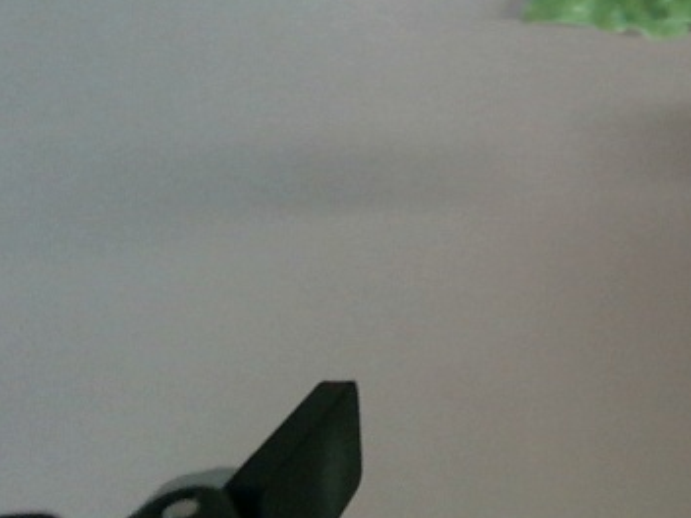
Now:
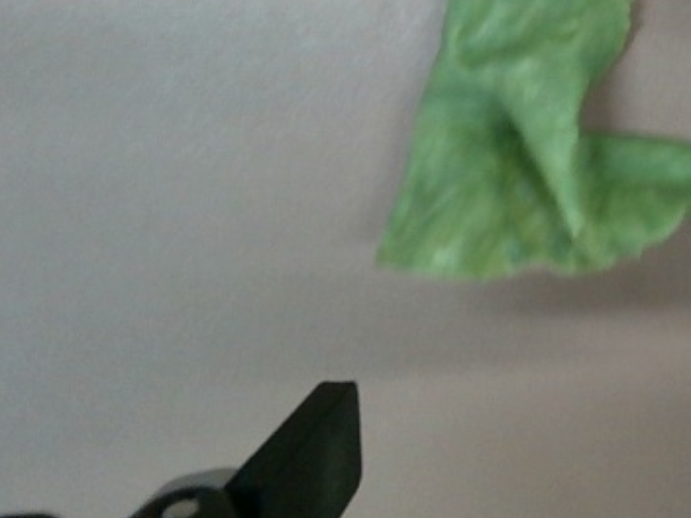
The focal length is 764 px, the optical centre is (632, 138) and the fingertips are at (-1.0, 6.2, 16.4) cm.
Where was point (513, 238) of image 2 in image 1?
[620, 8]
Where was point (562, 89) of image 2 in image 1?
out of view
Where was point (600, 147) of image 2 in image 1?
out of view
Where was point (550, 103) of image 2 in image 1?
out of view
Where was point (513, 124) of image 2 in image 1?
out of view
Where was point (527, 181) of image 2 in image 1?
out of view
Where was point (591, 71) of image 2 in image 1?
out of view
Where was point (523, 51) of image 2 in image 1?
out of view
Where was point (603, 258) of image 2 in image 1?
[680, 25]
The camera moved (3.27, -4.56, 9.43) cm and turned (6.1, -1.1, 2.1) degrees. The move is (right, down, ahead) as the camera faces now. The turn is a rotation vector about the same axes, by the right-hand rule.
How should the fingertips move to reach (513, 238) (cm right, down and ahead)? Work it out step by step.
In image 1: (620, 8)
Lens distortion: small
Without the rotation = (620, 8) rotated by (-6.1, 1.1, -2.1) degrees = (632, 91)
Parallax in y = 91 - 238 = -147 px
Pixels from centre = 91 - 138 = -47 px
Depth = (focal length * move down - pixels from centre * move ahead) / parallax = (764 * (-4.56) - (-47) * 9.43) / (-147) = (-3483.84 - (-443.21)) / (-147) = -3040.63 / (-147) = 20.7 cm
Right of the camera = (x - centre x) * depth / focal length = (513 - 632) * 20.7 / 764 = -3.2 cm
Down from the camera = (y - centre y) * depth / focal length = (238 - 138) * 20.7 / 764 = 2.7 cm
Offset = (right, down, depth) - fingertips = (-3.2, 2.7, 20.7) - (-1.0, 6.2, 16.4) = (-2.2, -3.5, 4.3) cm
If I closed now, would that point be between the fingertips? no
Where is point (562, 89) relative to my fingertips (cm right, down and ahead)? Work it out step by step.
In image 1: out of view, so can't triangulate
Depth by eye ~ 19.9 cm
Right of the camera = (x - centre x) * depth / focal length = (562 - 632) * 19.9 / 764 = -1.8 cm
Down from the camera = (y - centre y) * depth / focal length = (89 - 138) * 19.9 / 764 = -1.3 cm
Offset = (right, down, depth) - fingertips = (-1.8, -1.3, 19.9) - (-1.0, 6.2, 16.4) = (-0.8, -7.5, 3.5) cm
If I closed now, would that point be between the fingertips? no
